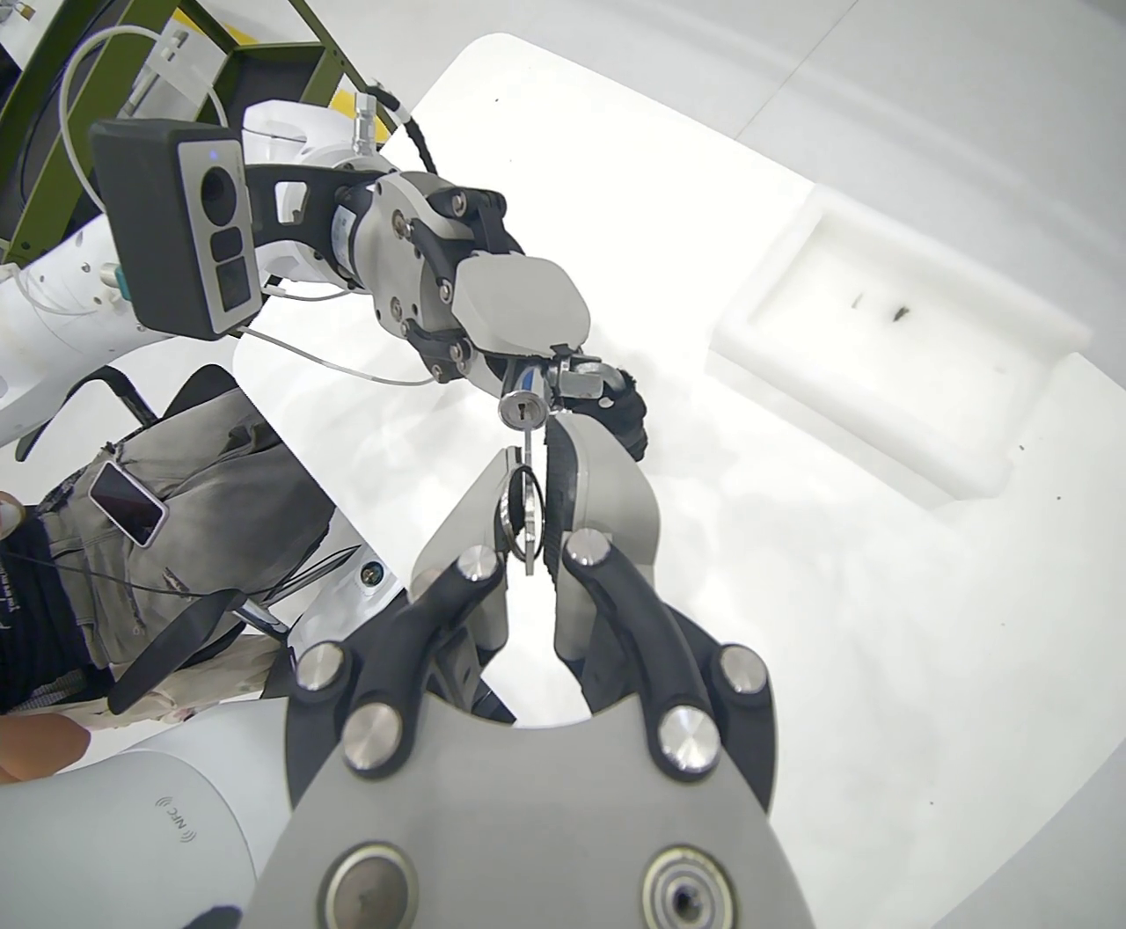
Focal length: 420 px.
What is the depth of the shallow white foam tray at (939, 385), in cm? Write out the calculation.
Real size: about 17.1 cm
Opposite edges: (845, 429), (953, 251)
Apparent size = sqrt((953 - 845)^2 + (429 - 251)^2) = 208 px
Depth = focal length * real size / apparent size = 420 * 17.1 / 208 = 34.5 cm
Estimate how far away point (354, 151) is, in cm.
22.5
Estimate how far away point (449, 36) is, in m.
1.279
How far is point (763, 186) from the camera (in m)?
0.421
